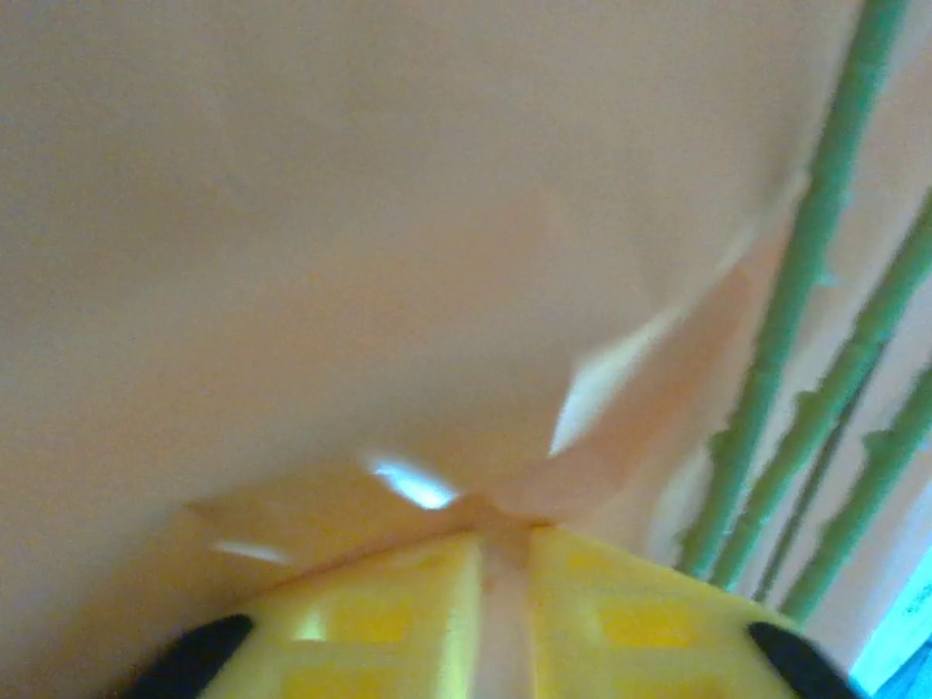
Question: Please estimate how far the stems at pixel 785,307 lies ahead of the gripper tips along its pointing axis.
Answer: roughly 4.0 cm

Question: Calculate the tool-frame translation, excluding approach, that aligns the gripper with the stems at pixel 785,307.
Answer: 5.5 cm to the right / 2.6 cm up

